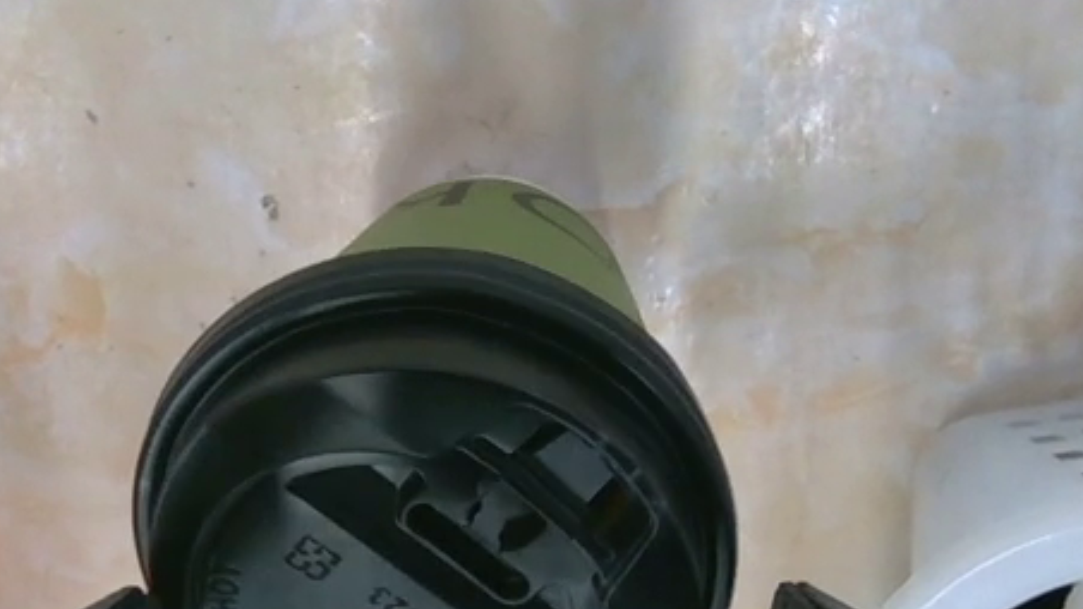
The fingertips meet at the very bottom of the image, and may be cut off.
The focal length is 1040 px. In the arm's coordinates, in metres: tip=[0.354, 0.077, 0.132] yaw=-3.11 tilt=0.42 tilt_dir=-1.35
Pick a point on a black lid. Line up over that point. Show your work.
Black lid: at (434, 574)
Spot straight below the gripper: (466, 603)
Gap right in the image: about -0.003 m
Gap up in the image: about 0.014 m
Image right, in the arm's axes = (cos(yaw), sin(yaw)) = (cos(-3.11), sin(-3.11)) = (-1.000, -0.032)
Image up, in the arm's axes = (-sin(yaw), cos(yaw)) = (0.032, -1.000)
Move = gap right * image right + gap up * image up = -0.003 * (-1.000, -0.032) + 0.014 * (0.032, -1.000) = (0.003, -0.014) m
Target = tip + move = (0.354, 0.077) + (0.003, -0.014) = (0.357, 0.063) m
Distance to move = sqrt(0.003^2 + (-0.014)^2) = 0.014 m
Lined up before the move (within 0.02 m)? 0.014 < 0.02, so yes
